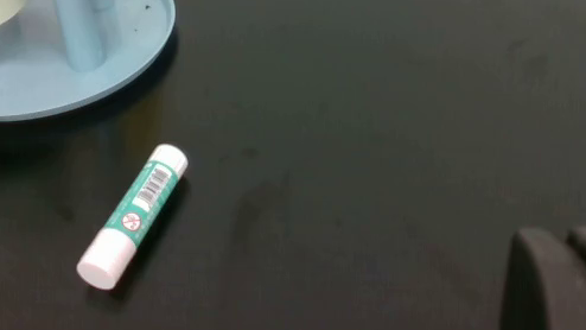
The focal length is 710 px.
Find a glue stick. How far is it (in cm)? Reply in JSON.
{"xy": [102, 265], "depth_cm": 30.6}
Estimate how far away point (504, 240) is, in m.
0.334
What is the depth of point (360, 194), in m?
0.356
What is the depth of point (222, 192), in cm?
35.7
